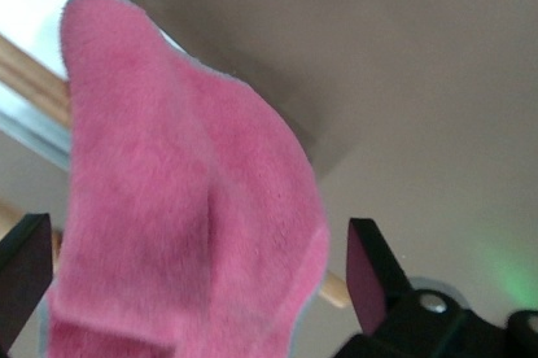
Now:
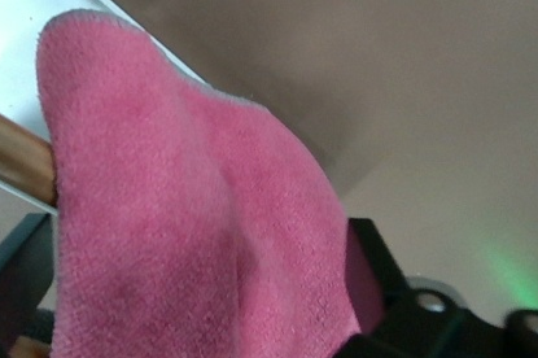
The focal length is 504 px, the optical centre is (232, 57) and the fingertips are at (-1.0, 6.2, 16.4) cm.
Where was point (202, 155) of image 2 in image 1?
[188, 110]
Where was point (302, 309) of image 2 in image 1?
[267, 237]
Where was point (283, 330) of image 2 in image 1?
[248, 249]
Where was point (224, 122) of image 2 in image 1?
[210, 91]
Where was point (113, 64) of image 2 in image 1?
[115, 27]
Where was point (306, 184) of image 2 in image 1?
[278, 144]
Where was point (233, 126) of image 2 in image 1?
[218, 94]
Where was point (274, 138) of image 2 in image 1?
[253, 107]
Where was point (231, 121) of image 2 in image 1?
[216, 90]
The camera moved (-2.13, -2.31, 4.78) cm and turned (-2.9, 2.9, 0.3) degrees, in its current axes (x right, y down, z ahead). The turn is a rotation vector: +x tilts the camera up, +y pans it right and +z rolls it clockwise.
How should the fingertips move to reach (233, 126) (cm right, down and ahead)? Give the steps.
Match in image 1: (218, 94)
Lens distortion: small
Without the rotation = (218, 94) rotated by (2.9, -2.9, -0.3) degrees = (193, 69)
Parallax in y = 69 − 126 = -57 px
Pixels from centre = 69 − 57 = 12 px
Depth = (focal length × move down − pixels from centre × move ahead) ÷ parallax = (504 × (-2.31) − 12 × 4.78) ÷ (-57) = (-1164.24 − 57.36) ÷ (-57) = -1221.6 ÷ (-57) = 21.4 cm
Right of the camera = (x − centre x) × depth ÷ focal length = (233 − 232) × 21.4 ÷ 504 = 0.0 cm
Down from the camera = (y − centre y) × depth ÷ focal length = (126 − 57) × 21.4 ÷ 504 = 2.9 cm
Offset = (right, down, depth) − fingertips = (0.0, 2.9, 21.4) − (-1.0, 6.2, 16.4) = (1.0, -3.3, 5.0) cm
Between the fingers? no
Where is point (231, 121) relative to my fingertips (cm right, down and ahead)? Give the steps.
Match in image 1: (216, 90)
Lens distortion: small
Without the rotation = (216, 90) rotated by (2.9, -2.9, -0.3) degrees = (191, 65)
Parallax in y = 65 − 121 = -56 px
Pixels from centre = 65 − 57 = 8 px
Depth = (focal length × move down − pixels from centre × move ahead) ÷ parallax = (504 × (-2.31) − 8 × 4.78) ÷ (-56) = (-1164.24 − 38.24) ÷ (-56) = -1202.48 ÷ (-56) = 21.5 cm
Right of the camera = (x − centre x) × depth ÷ focal length = (231 − 232) × 21.5 ÷ 504 = 0.0 cm
Down from the camera = (y − centre y) × depth ÷ focal length = (121 − 57) × 21.5 ÷ 504 = 2.7 cm
Offset = (right, down, depth) − fingertips = (0.0, 2.7, 21.5) − (-1.0, 6.2, 16.4) = (1.0, -3.5, 5.1) cm
Between the fingers? no
